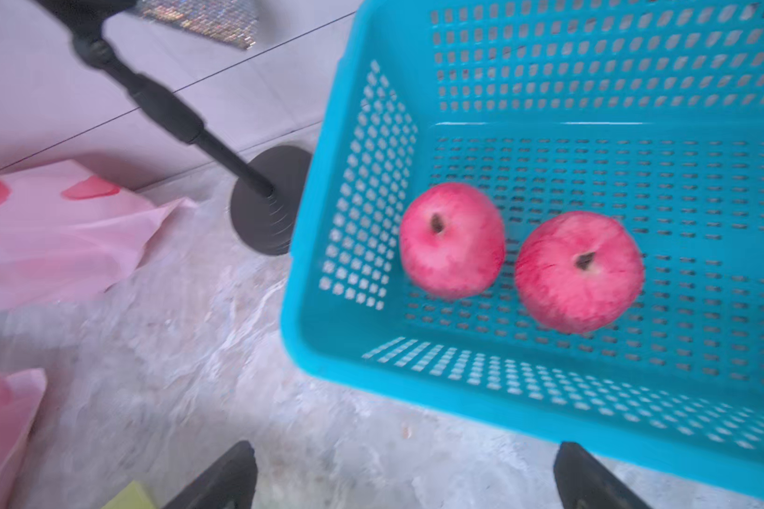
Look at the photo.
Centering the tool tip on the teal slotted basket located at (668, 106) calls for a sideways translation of 20.1 centimeters right.
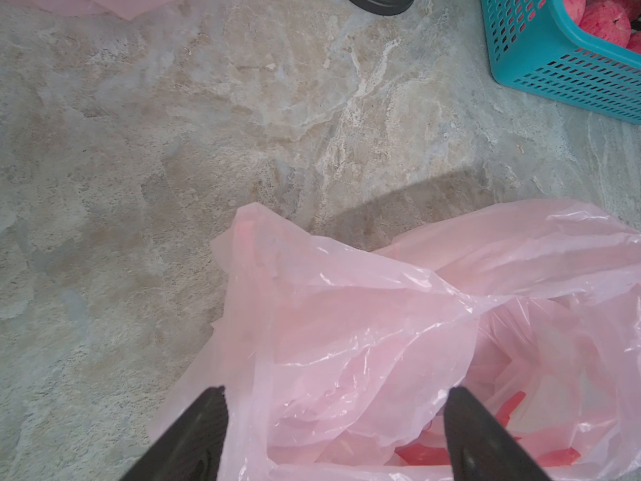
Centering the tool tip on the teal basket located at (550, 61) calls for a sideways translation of 20.8 centimeters right.
